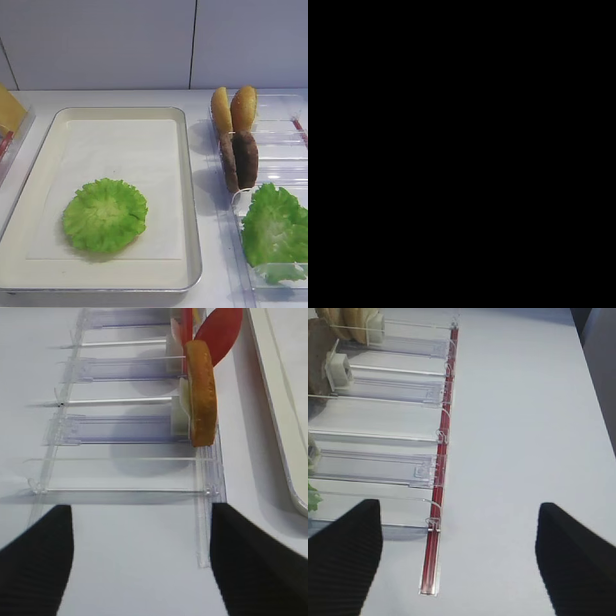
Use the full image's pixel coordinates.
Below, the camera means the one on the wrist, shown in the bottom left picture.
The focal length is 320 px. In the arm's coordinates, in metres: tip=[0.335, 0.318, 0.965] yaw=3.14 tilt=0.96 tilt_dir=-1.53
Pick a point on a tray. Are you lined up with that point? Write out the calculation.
Tray: at (297, 474)
Going straight down, the gripper lands at: (151, 600)
Error right in the image ≈ 0.142 m
Error up in the image ≈ 0.107 m
Image right, in the arm's axes = (cos(yaw), sin(yaw)) = (cos(3.14), sin(3.14)) = (-1.000, 0.002)
Image up, in the arm's axes = (-sin(yaw), cos(yaw)) = (-0.002, -1.000)
Move = error right × image right + error up × image up = 0.142 × (-1.000, 0.002) + 0.107 × (-0.002, -1.000) = (-0.142, -0.107) m
Goal = tip + move = (0.335, 0.318) + (-0.142, -0.107) = (0.193, 0.211) m
Distance to move = √((-0.142)² + (-0.107)²) = 0.178 m
Lined up (within 0.02 m)? 0.178 ≥ 0.02, so no
